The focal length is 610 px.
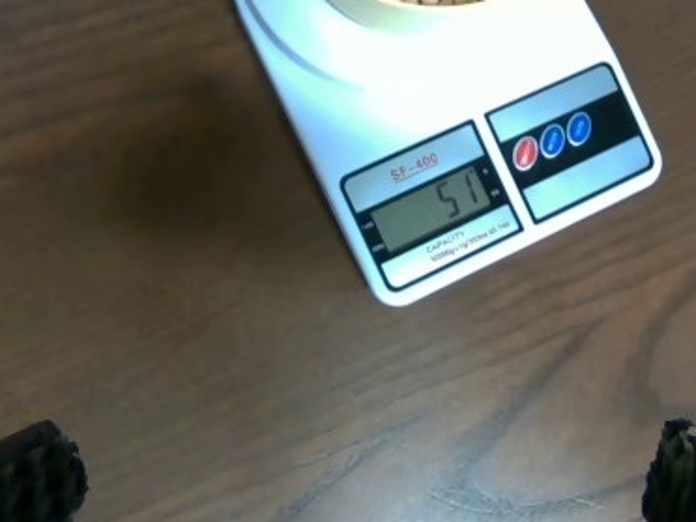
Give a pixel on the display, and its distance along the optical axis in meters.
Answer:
[436,217], 0.268 meters

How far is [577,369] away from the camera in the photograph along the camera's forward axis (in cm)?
27.9

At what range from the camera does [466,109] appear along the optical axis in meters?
0.271

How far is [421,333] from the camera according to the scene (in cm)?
27.8

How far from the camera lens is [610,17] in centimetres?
30.7

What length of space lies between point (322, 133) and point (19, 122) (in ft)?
0.468

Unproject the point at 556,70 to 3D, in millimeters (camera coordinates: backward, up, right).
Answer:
(-277, 89, 97)

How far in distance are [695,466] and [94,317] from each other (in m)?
0.248

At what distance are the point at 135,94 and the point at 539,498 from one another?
26.4 centimetres

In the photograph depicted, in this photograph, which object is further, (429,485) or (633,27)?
(633,27)

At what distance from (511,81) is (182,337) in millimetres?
189

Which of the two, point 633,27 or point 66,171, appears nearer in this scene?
point 66,171

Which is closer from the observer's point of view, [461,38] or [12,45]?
[461,38]

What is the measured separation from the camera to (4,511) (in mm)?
82

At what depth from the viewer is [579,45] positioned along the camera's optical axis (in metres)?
0.279

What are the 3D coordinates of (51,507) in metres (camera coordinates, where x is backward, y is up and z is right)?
(-0.095, -0.038, -0.045)

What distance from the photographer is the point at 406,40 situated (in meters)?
0.257

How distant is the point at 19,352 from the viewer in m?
0.270
